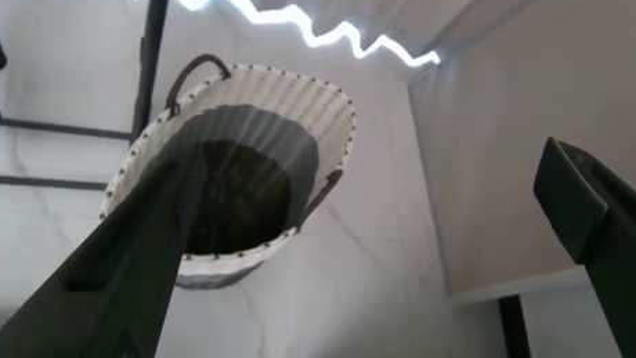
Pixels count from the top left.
[request] What distance separates point (105, 13) from point (535, 224) (inches)? Return JSON.
[reply] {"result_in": 52.7}
[request] Find the depth of point (105, 13). I need it in inches. Return JSON.
[reply] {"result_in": 49.8}
[request] Please report the distance between the lens and point (588, 17). I need it in inches. Return JSON.
[reply] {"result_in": 44.0}
[request] How far is point (223, 343) from where the picture was taken (inches)? Return JSON.
[reply] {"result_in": 43.9}
